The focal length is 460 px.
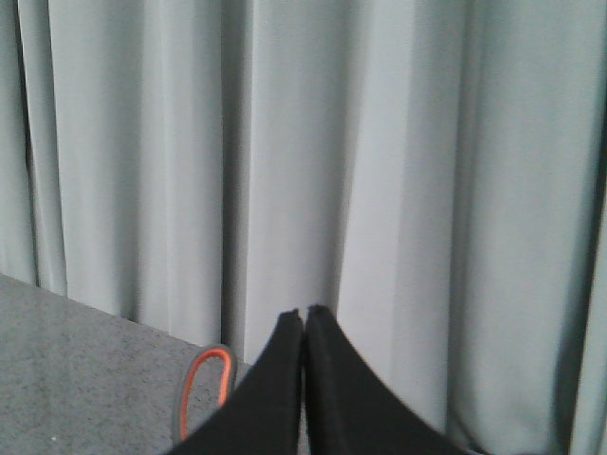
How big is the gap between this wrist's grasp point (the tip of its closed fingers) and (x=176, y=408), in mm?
196

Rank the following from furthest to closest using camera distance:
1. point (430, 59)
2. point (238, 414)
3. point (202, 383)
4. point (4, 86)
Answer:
point (4, 86) → point (202, 383) → point (430, 59) → point (238, 414)

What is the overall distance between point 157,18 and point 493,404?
0.579 m

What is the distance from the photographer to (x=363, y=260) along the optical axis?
19.14 inches

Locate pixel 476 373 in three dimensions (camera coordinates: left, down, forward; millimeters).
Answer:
(-182, 167, 502)

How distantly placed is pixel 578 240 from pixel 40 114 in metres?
0.667

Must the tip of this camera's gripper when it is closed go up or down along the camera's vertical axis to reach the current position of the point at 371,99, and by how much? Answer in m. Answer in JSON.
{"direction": "up", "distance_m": 0.147}

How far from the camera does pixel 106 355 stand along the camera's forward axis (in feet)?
1.869

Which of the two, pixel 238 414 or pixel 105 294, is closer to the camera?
pixel 238 414

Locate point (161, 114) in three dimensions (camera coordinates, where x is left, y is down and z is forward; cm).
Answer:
(18.7, -13.3, 59.9)

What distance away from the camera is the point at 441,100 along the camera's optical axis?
42.8 centimetres

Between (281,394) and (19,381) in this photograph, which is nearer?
(281,394)

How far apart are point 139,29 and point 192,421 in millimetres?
469

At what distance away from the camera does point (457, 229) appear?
1.544 feet

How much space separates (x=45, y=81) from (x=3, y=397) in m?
0.402

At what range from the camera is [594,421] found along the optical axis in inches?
16.85

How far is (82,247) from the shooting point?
0.663m

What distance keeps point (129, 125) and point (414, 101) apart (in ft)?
1.285

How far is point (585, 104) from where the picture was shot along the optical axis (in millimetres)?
389

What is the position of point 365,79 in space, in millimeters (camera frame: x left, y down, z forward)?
(-58, -137, 459)

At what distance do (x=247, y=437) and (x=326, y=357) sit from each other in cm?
2.6

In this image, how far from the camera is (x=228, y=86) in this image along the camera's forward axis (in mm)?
547

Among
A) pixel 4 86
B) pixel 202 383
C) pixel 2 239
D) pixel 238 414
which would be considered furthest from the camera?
pixel 2 239

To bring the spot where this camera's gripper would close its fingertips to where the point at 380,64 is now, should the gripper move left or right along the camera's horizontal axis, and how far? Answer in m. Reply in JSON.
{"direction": "right", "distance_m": 0.068}

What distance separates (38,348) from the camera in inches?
22.55

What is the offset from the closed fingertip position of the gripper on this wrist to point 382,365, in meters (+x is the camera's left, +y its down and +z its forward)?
(-0.081, 0.127, 0.384)

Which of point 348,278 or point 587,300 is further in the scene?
point 348,278
